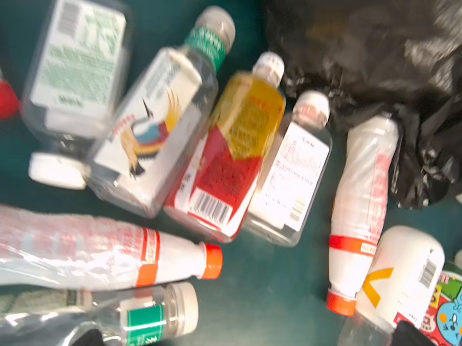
Which way must the white red-capped bottle @ (361, 196) move, left or right in the image, to line up with the gripper?
=> left
Which direction, right or left, gets the white red-capped bottle @ (361, 196) over to the labelled bottle @ (139, 158)?
=> left
